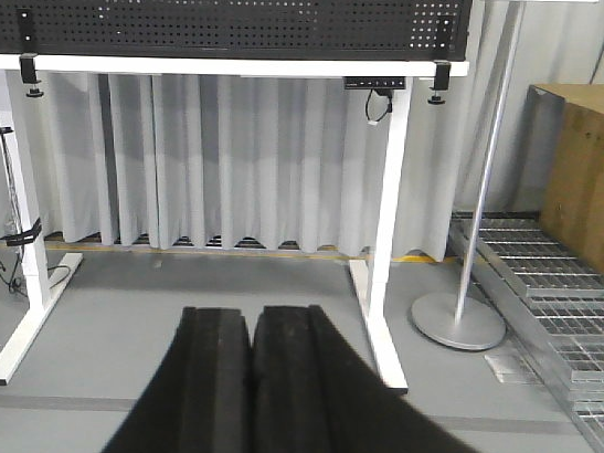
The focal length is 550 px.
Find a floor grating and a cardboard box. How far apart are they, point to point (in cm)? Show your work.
Floor grating: pixel (550, 297), depth ~ 156.0 cm
Cardboard box: pixel (572, 175), depth ~ 175.9 cm
Difference across the image ~ 39.9 cm
Depth difference = 175.9 - 156.0 = 19.9 cm
Total distance = sqrt(difference across the image**2 + depth difference**2) = sqrt(39.9**2 + 19.9**2) = 44.6 cm
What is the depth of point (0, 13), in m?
1.14
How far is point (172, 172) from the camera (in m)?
2.02
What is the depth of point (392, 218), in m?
1.56
